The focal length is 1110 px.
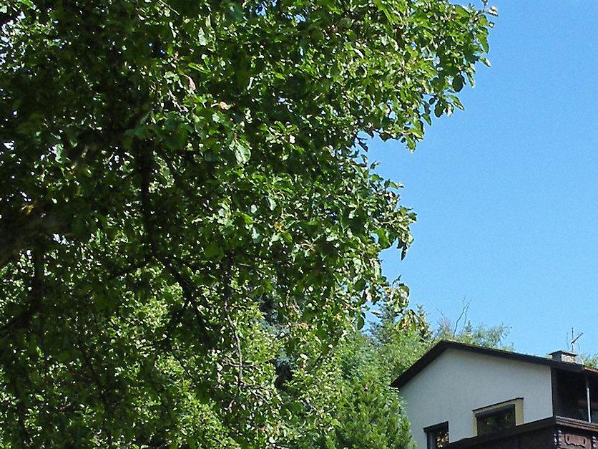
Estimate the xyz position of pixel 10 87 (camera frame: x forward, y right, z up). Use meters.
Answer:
(8.84, -2.19, 1.04)

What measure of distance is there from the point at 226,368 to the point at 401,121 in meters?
2.53

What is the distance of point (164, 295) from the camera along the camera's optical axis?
10328mm

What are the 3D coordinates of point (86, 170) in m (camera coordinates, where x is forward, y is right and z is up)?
(7.91, -1.45, 0.36)

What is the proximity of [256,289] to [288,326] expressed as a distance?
110cm

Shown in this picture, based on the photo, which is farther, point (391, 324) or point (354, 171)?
point (391, 324)

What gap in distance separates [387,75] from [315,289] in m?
1.71

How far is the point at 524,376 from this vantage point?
3896cm

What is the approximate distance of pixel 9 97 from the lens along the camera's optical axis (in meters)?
8.87

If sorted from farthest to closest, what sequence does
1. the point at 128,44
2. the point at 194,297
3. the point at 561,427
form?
the point at 561,427
the point at 194,297
the point at 128,44

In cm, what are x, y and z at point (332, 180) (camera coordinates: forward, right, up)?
(839, 26, 33)

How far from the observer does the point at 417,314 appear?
34.1 ft

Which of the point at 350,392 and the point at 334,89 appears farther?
the point at 350,392

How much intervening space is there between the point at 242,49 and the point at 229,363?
2.87 metres

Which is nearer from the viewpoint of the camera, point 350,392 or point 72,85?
point 72,85

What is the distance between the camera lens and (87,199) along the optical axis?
8.26 metres

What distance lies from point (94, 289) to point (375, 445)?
9436 mm

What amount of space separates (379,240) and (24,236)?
262 centimetres

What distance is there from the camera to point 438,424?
41913mm

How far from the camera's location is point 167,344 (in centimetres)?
984

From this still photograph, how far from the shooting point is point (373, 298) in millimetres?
9121

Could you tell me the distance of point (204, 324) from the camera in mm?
9293

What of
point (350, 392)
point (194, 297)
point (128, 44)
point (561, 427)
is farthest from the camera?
point (561, 427)
